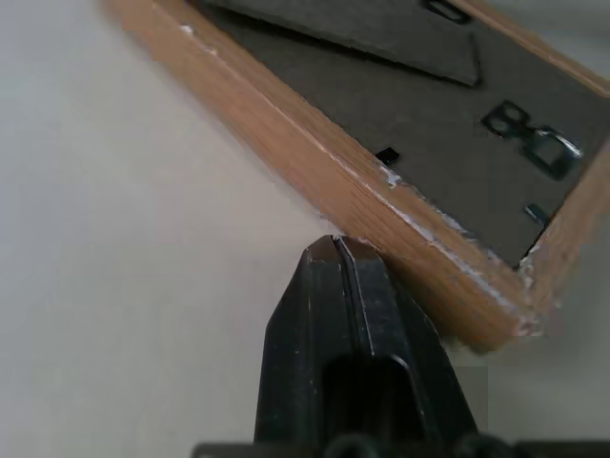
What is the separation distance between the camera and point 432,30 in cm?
13.6

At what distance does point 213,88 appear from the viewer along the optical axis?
0.366ft

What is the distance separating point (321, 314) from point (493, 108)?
0.320 feet

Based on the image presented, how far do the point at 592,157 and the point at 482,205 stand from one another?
5.3cm

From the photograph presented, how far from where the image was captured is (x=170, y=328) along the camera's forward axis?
0.090 m

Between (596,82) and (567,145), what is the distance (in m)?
0.059

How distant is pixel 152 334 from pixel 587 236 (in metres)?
0.108

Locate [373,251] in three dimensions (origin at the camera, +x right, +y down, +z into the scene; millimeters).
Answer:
(15, 5, 83)

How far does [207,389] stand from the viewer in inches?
3.32

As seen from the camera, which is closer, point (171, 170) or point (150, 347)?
point (150, 347)

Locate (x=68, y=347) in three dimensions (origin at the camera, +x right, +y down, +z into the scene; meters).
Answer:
(-0.054, 0.027, 0.085)

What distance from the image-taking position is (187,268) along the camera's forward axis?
97 millimetres

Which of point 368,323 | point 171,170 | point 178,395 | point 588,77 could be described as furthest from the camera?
point 588,77

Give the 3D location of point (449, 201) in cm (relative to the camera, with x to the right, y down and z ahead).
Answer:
(3.5, -0.7, 9.0)

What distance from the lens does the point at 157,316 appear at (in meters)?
0.091

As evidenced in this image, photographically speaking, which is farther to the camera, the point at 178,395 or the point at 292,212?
the point at 292,212

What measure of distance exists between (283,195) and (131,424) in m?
0.070

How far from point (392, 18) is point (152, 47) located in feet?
0.269

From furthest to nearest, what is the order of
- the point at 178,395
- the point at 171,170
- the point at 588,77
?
the point at 588,77 → the point at 171,170 → the point at 178,395

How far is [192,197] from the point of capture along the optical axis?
0.356 feet

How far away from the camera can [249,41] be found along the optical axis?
0.108 meters

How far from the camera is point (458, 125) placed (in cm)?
11.0

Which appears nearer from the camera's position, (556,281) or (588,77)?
(556,281)
